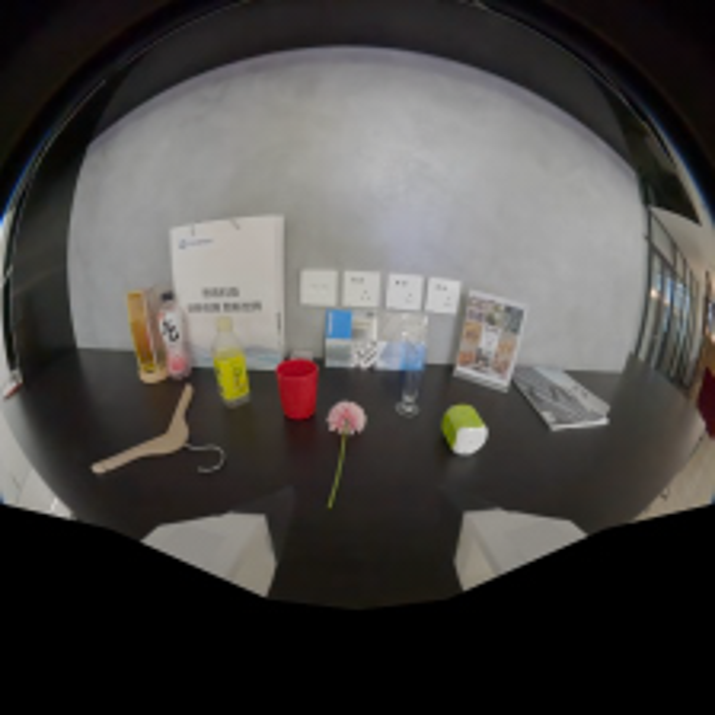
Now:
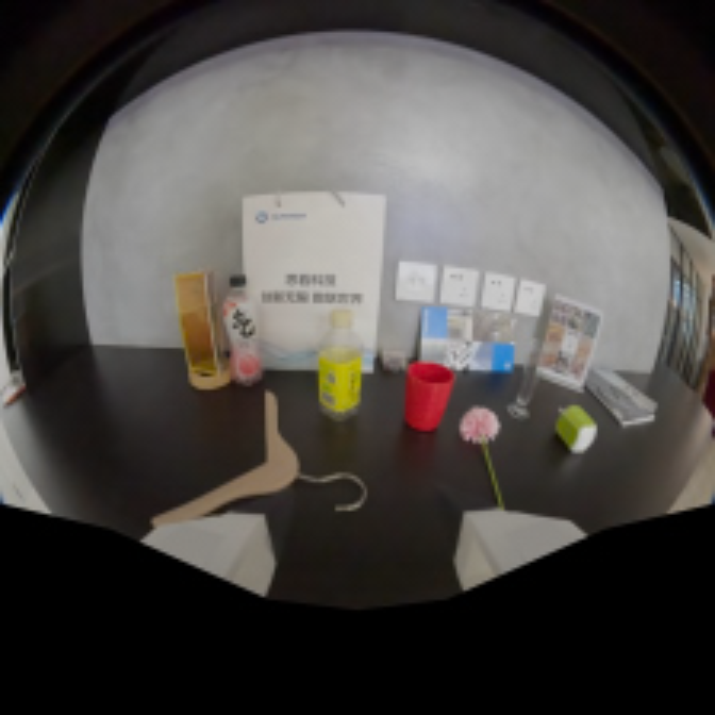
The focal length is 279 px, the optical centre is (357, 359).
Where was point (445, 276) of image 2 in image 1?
[346, 280]
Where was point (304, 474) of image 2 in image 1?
[189, 443]
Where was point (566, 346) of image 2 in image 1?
[485, 343]
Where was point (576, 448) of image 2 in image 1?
[459, 448]
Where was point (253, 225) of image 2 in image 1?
[178, 250]
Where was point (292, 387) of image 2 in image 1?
[208, 382]
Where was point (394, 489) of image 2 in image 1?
[246, 462]
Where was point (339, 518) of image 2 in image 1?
[198, 477]
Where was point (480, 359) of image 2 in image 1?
[387, 357]
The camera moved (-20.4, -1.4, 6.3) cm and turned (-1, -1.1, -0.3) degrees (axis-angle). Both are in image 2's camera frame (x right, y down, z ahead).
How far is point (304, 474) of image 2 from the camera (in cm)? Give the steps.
Same point in image 1: (189, 443)
Lens distortion: too large to triangulate
Estimated depth: about 33.1 cm
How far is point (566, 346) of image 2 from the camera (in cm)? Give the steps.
Same point in image 1: (485, 343)
Lens distortion: too large to triangulate
Estimated depth: about 55.4 cm
